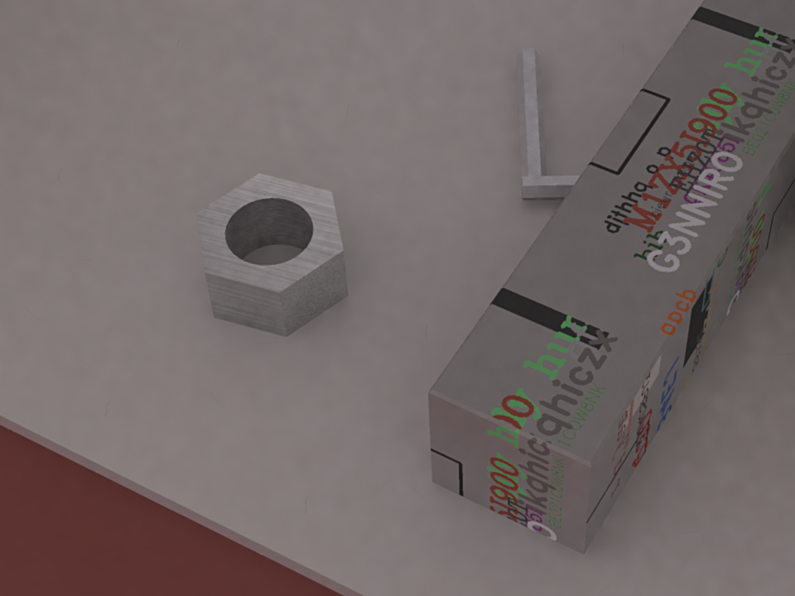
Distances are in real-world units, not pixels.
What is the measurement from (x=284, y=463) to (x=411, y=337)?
5.3 cm

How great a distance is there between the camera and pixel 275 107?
54.6cm

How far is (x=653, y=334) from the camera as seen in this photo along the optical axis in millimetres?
433

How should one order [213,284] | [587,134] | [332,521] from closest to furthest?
[332,521] → [213,284] → [587,134]

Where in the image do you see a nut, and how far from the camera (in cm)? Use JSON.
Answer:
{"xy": [268, 224], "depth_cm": 50.4}

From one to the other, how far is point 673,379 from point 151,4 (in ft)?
0.748

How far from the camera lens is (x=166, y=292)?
50.2 cm

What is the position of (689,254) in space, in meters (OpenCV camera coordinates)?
(0.075, -0.011, 0.448)

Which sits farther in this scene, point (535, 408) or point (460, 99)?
point (460, 99)

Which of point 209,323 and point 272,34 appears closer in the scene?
point 209,323

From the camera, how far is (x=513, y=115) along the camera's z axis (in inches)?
21.23

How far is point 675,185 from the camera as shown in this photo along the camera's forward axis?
463mm

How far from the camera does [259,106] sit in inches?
21.51

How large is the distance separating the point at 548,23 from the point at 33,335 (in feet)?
0.635

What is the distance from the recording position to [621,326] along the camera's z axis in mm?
435

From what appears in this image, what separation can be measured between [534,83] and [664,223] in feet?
0.327

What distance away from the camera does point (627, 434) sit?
16.98 inches

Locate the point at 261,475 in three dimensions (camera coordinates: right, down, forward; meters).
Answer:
(-0.036, 0.047, 0.462)
